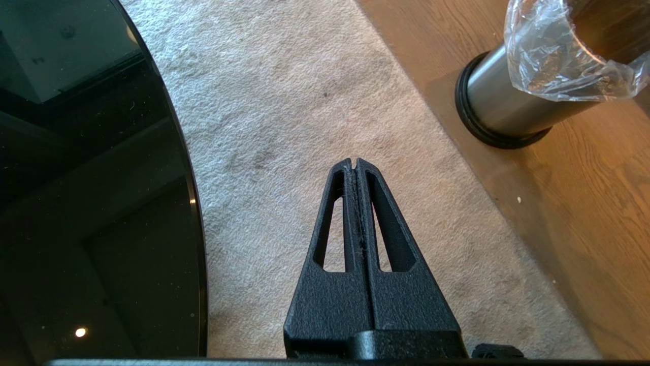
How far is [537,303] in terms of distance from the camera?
0.670 m

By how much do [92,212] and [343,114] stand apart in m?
0.550

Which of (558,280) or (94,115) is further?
(558,280)

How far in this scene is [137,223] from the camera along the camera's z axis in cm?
24.1

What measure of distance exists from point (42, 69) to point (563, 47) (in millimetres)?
573

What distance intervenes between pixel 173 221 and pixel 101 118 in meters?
0.100

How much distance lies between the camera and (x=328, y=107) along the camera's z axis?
72.0 cm

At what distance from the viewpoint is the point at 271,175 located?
2.267ft

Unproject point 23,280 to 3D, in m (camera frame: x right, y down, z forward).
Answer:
(-0.214, 0.064, 0.234)

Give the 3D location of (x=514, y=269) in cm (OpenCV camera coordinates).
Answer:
(38.6, 16.3, 67.9)

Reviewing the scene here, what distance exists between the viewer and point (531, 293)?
672mm

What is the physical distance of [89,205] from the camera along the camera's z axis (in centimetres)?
24.2

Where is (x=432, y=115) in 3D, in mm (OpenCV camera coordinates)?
(233, -163, 727)

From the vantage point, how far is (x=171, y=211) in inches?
9.58

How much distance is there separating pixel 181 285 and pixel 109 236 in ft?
0.207

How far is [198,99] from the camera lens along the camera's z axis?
713 millimetres

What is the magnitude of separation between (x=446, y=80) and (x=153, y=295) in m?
0.720

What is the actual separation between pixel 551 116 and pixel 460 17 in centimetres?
34.5

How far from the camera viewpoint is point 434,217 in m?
0.690

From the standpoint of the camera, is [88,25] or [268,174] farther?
[268,174]

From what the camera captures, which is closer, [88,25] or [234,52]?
[88,25]
